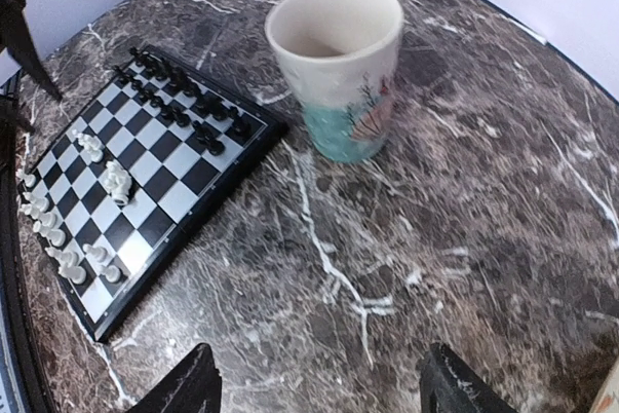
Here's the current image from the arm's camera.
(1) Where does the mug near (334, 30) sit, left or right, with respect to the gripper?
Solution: From the hand's current position, the mug near (334, 30) is to the right.
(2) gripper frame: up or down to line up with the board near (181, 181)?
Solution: In the gripper frame, pointing straight at the board near (181, 181) requires the gripper to move down.
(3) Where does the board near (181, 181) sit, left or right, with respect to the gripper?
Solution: From the hand's current position, the board near (181, 181) is to the left.
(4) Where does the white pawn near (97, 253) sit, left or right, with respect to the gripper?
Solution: From the hand's current position, the white pawn near (97, 253) is to the left.
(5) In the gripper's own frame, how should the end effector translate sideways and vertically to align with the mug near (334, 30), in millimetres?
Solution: To line the gripper up with the mug near (334, 30) in its own frame, it should move 11 millimetres to the right and 85 millimetres up.
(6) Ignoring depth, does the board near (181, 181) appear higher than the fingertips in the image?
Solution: Yes.
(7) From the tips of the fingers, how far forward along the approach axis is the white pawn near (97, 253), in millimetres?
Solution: Only counting the approach direction, the white pawn near (97, 253) is forward of the fingertip plane by 176 millimetres.
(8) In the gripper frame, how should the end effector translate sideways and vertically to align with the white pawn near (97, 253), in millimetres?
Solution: The sideways and vertical offset from the gripper's axis to the white pawn near (97, 253) is 221 millimetres to the left and 102 millimetres down.
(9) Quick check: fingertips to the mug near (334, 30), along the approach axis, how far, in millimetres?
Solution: Measured along the approach axis, the fingertips are short of the mug near (334, 30) by 229 millimetres.
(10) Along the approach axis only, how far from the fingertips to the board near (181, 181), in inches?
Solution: Only counting the approach direction, the board near (181, 181) is forward of the fingertip plane by 9.0 inches.
